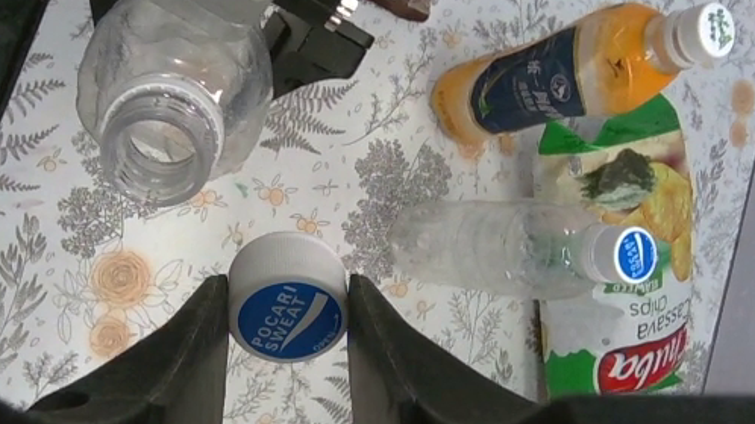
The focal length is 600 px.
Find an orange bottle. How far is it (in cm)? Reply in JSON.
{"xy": [620, 55], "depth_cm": 33.4}
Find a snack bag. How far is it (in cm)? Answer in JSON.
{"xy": [617, 339], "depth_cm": 46.4}
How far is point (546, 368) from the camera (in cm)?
51.1
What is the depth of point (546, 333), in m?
0.51
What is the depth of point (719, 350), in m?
0.64
